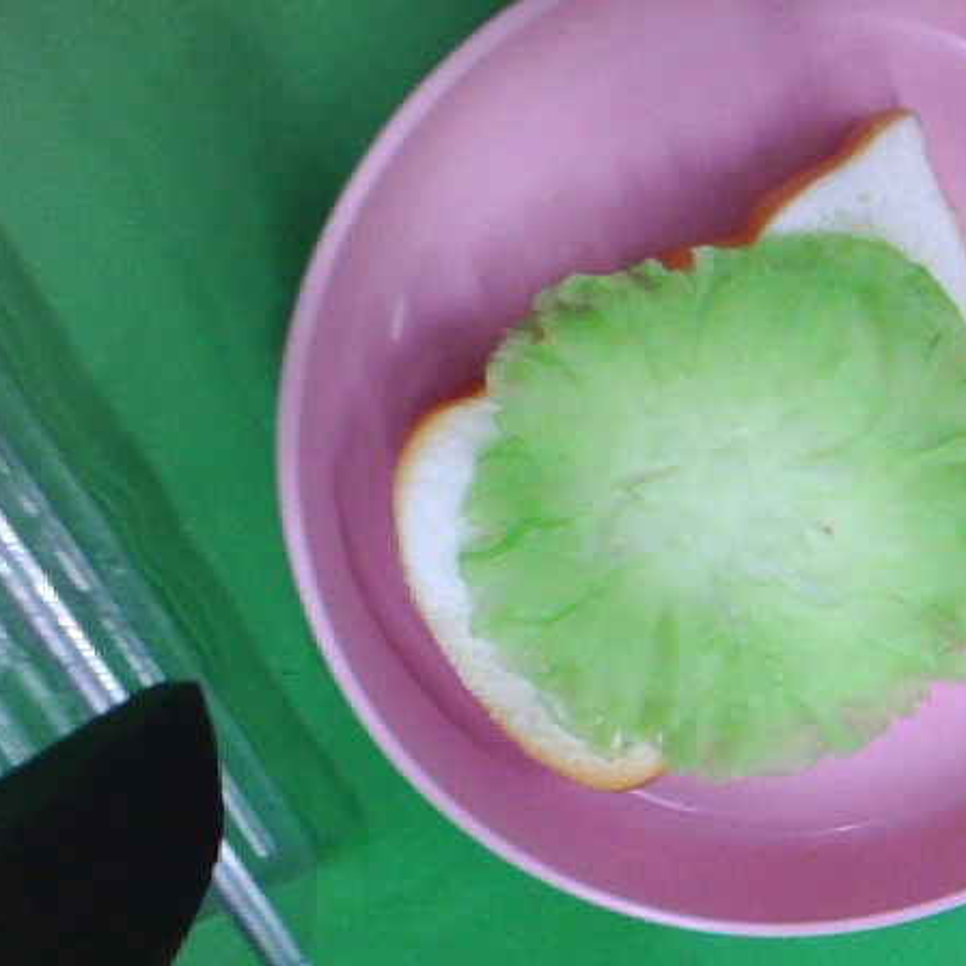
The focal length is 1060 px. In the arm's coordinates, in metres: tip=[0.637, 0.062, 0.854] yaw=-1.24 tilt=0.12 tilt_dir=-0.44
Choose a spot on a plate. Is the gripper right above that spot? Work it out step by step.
Plate: pixel (598, 134)
Going straight down, the gripper lands at: (592, 500)
Offset right in the picture ~ 0.002 m
Offset up in the picture ~ 0.069 m
Picture right, in the arm's axes = (cos(yaw), sin(yaw)) = (cos(-1.24), sin(-1.24)) = (0.325, -0.946)
Picture up, in the arm's axes = (-sin(yaw), cos(yaw)) = (0.946, 0.325)
Move = offset right * picture right + offset up * picture up = 0.002 * (0.325, -0.946) + 0.069 * (0.946, 0.325) = (0.066, 0.021) m
Target = tip + move = (0.637, 0.062) + (0.066, 0.021) = (0.703, 0.083) m
Length of the move = sqrt(0.066**2 + 0.021**2) = 0.069 m
Lined up (within 0.02 m)? 0.069 >= 0.02, so no
